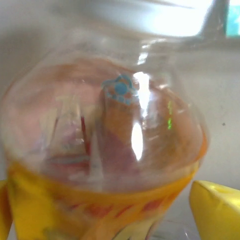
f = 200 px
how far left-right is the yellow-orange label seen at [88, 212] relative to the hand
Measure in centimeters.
0.6 left
